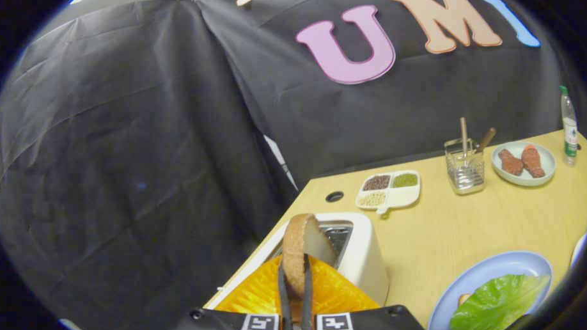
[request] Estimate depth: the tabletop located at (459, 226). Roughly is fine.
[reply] 30 cm.
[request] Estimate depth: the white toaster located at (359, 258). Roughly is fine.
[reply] 16 cm.
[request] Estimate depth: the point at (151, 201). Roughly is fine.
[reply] 50 cm.
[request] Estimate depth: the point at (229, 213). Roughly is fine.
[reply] 69 cm.
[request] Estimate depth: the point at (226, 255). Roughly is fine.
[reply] 64 cm.
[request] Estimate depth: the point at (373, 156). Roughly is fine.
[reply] 79 cm.
